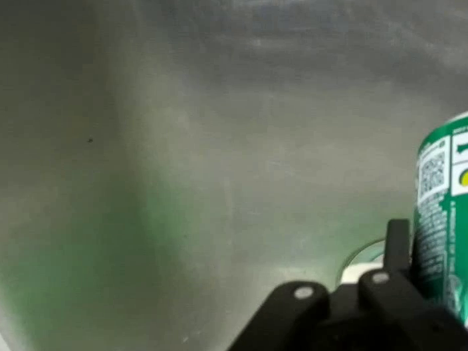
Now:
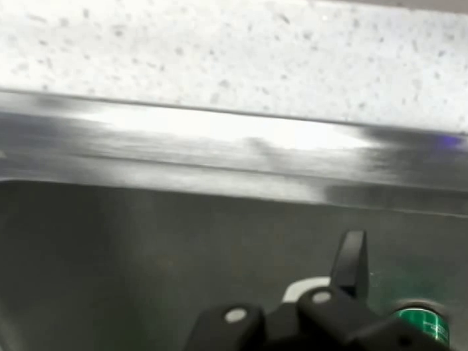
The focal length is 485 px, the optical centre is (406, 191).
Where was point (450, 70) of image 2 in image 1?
out of view
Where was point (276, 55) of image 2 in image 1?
out of view
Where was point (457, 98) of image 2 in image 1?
out of view
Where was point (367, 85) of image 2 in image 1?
out of view
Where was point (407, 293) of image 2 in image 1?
out of view
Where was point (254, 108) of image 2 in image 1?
out of view
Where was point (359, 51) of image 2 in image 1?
out of view
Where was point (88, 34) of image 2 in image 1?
out of view
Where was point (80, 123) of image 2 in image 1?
out of view
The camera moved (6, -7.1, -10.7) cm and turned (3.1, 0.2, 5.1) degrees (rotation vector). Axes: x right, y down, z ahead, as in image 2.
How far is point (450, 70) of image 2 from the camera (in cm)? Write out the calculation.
Same point in image 1: out of view, so can't triangulate
Depth ≈ 15.8 cm
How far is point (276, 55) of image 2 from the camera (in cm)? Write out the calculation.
Same point in image 1: out of view, so can't triangulate
Depth ≈ 15.5 cm
